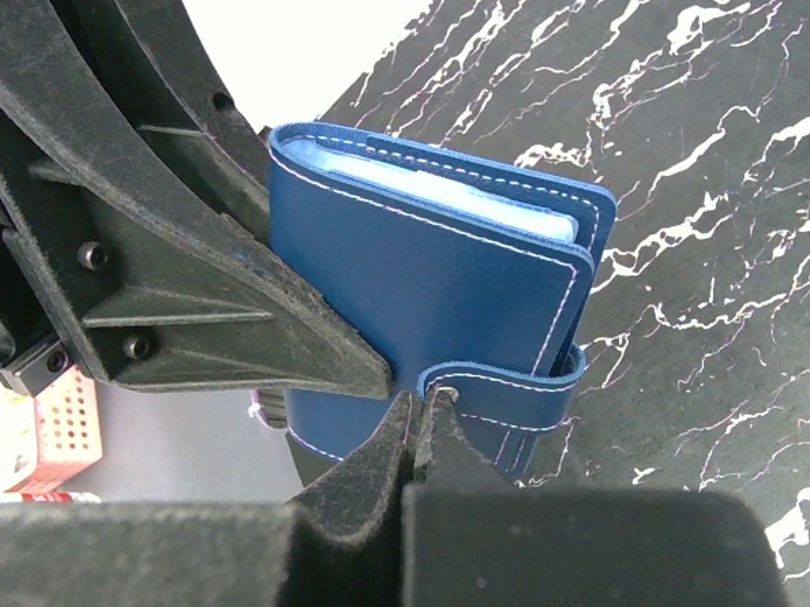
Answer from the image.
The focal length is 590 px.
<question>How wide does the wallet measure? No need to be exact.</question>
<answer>68 millimetres.</answer>
